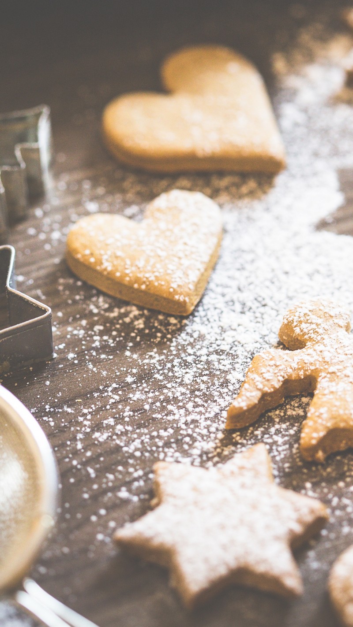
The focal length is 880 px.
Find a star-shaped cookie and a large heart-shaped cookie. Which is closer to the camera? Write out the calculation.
Star-shaped cookie: pixel (224, 527), depth ~ 24.8 cm
Large heart-shaped cookie: pixel (198, 118), depth ~ 38.7 cm
Compare the depths: 24.8 < 38.7
Closer: star-shaped cookie
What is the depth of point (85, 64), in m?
0.449
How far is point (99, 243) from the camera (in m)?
0.328
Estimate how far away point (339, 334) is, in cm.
29.8
